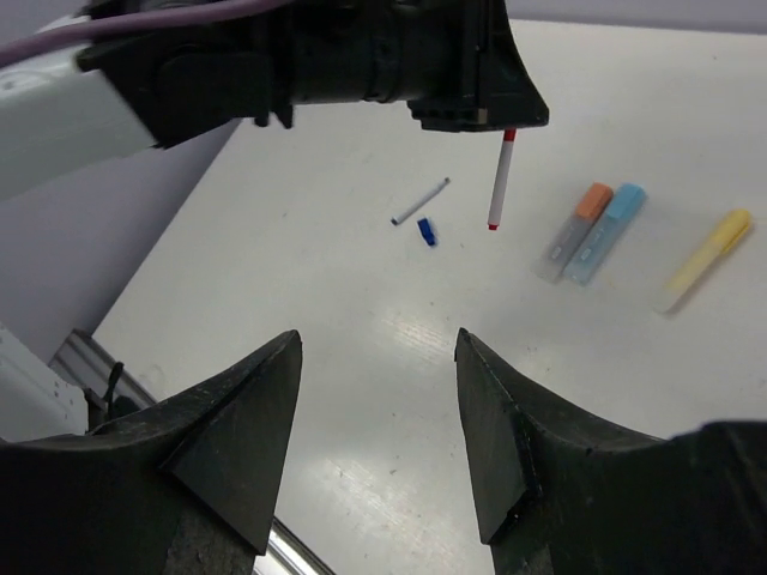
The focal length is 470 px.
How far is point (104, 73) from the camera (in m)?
0.22
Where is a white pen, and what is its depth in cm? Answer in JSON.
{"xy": [429, 197], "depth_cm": 58.6}
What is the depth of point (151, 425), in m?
0.08
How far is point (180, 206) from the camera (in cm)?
83.6
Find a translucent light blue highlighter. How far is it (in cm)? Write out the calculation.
Location: (621, 210)
Edges: (575, 281), (637, 186)
Size in pixels = √((637 - 575)² + (281 - 186)²) = 113 px
Actual size ≈ 11.7 cm
Depth = focal length × actual size / size in pixels = 470 × 11.7 / 113 = 48.7 cm
